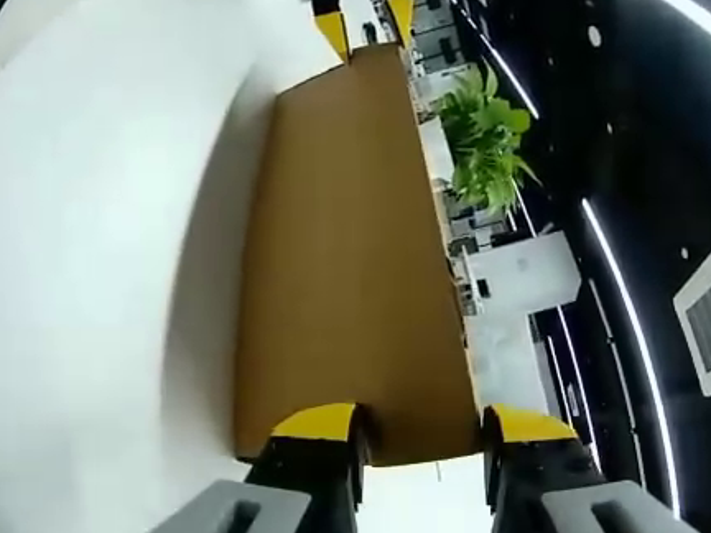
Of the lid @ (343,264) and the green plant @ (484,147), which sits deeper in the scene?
The green plant
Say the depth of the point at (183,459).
0.117 m
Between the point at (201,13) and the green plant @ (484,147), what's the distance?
0.681 m
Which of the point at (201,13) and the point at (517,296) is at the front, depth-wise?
The point at (201,13)
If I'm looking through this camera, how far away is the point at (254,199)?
0.218 m
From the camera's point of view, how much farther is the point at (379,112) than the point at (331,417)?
0.097 m
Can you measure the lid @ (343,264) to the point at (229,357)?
0.077 m
